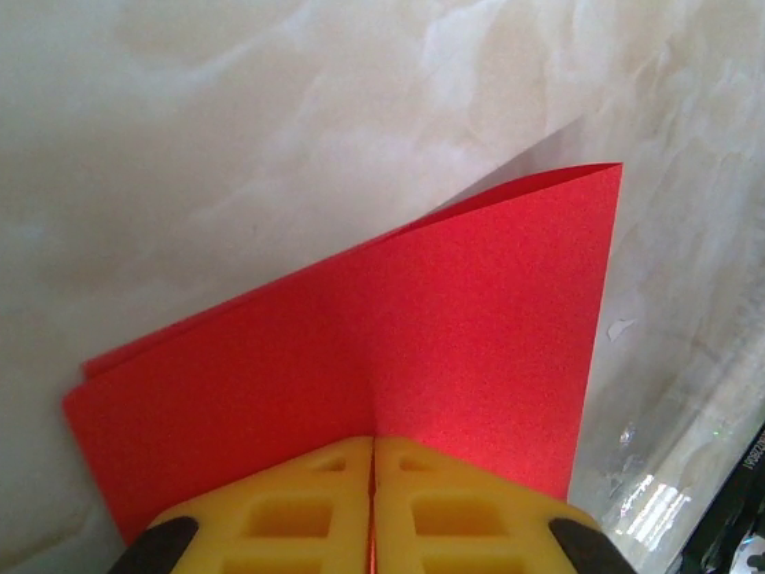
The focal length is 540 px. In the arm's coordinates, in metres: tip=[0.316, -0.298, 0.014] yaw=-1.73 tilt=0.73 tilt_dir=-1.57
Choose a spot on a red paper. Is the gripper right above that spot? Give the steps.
Red paper: at (444, 333)
Where the gripper would land: (368, 460)
Offset right in the image ≈ 0.015 m
Offset up in the image ≈ 0.021 m
Image right, in the arm's axes = (cos(yaw), sin(yaw)) = (cos(-1.73), sin(-1.73)) = (-0.159, -0.987)
Image up, in the arm's axes = (-sin(yaw), cos(yaw)) = (0.987, -0.159)
Move = offset right * image right + offset up * image up = 0.015 * (-0.159, -0.987) + 0.021 * (0.987, -0.159) = (0.018, -0.018) m
New position = tip + move = (0.316, -0.298) + (0.018, -0.018) = (0.334, -0.316) m
Length of the move = sqrt(0.018^2 + (-0.018)^2) = 0.025 m
Lined up (within 0.02 m)? 0.025 >= 0.02, so no
